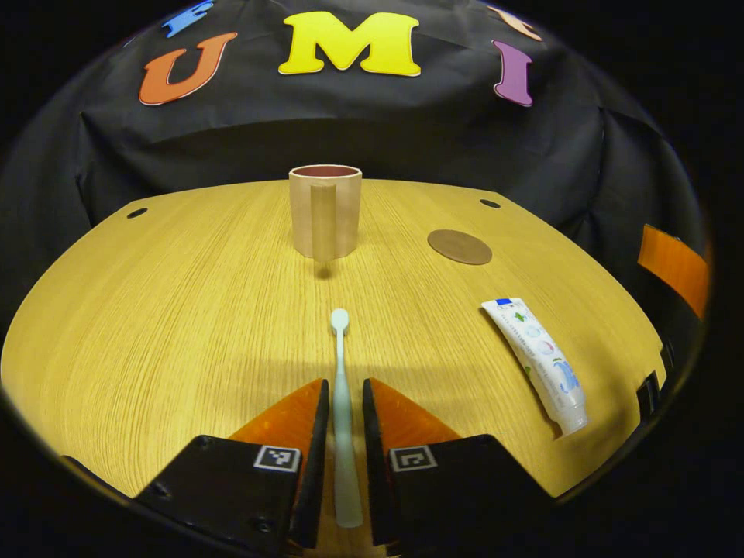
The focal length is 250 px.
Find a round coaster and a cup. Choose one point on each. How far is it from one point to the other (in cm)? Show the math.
Round coaster: at (456, 245), depth ≈ 30.7 cm
Cup: at (325, 184), depth ≈ 20.4 cm
Gap in the image plane ≈ 17.0 cm
Depth gap = 30.7 − 20.4 = 10.3 cm
Straight-line distance = √(gap in the image plane² + depth gap²) = √(17.0² + 10.3²) = 19.9 cm
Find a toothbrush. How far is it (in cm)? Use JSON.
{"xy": [346, 470], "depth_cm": 9.2}
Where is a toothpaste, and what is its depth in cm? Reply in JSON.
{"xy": [532, 343], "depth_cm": 16.4}
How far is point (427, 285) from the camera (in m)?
0.241
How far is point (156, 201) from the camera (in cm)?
46.0
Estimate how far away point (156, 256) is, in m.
0.257
